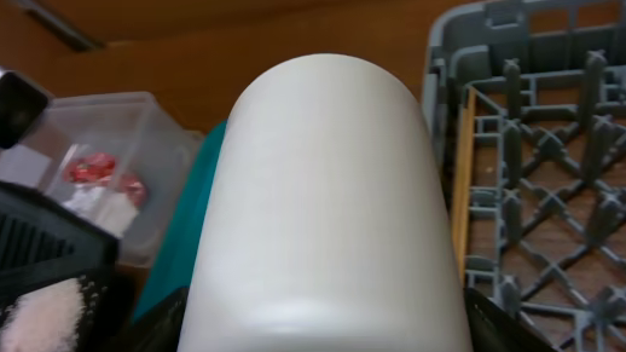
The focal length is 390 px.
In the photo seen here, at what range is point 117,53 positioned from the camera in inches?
32.06

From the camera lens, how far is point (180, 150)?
517 mm

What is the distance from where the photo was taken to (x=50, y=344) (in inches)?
19.87

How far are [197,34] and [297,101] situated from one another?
0.686m

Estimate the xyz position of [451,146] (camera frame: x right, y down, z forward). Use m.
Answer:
(0.124, -0.026, 0.345)

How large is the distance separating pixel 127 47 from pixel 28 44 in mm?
297

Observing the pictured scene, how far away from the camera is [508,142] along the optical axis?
12.36 inches

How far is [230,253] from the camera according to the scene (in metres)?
0.079

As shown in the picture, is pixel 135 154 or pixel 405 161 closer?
pixel 405 161

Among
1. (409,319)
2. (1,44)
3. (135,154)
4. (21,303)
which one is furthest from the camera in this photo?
(1,44)

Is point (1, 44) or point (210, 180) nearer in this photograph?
point (210, 180)

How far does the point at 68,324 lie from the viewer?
50.6 cm

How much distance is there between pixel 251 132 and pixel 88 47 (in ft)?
3.420

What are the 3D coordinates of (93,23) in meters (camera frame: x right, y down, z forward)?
(-0.469, -0.326, 0.837)

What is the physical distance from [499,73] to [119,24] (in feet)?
2.463

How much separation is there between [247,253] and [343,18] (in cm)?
52.8

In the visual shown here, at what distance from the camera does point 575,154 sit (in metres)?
0.313

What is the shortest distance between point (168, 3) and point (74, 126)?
0.863 feet

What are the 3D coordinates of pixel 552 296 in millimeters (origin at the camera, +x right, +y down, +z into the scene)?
(175, 88, 281)

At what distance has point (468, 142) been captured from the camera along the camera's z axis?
0.350 metres

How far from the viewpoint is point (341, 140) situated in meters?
0.086

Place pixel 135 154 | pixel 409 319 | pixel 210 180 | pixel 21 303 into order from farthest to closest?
1. pixel 21 303
2. pixel 210 180
3. pixel 135 154
4. pixel 409 319

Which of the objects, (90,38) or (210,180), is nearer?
(210,180)
